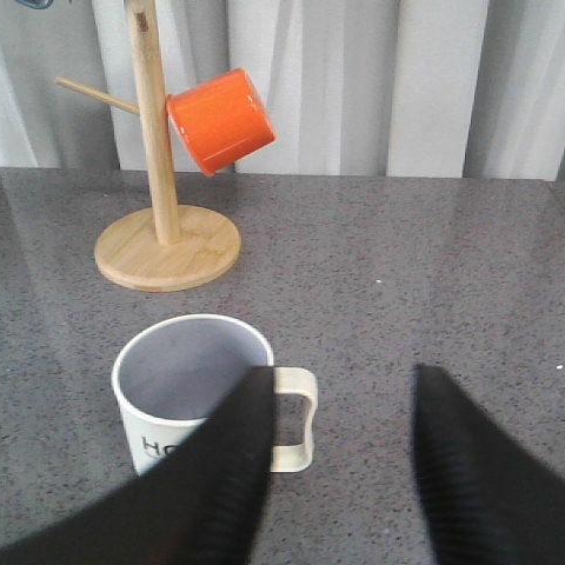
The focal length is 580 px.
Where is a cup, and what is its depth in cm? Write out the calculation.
Position in the image: (220, 120)
Opposite edges: (183, 139), (259, 99)
Apparent size = sqrt((259 - 183)^2 + (139 - 99)^2) = 86 px
Physical size ≈ 7.0 cm
Depth = focal length * physical size / apparent size = 580 * 7.0 / 86 = 47.2 cm
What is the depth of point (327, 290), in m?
0.525
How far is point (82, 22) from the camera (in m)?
0.613
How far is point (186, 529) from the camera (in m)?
0.062
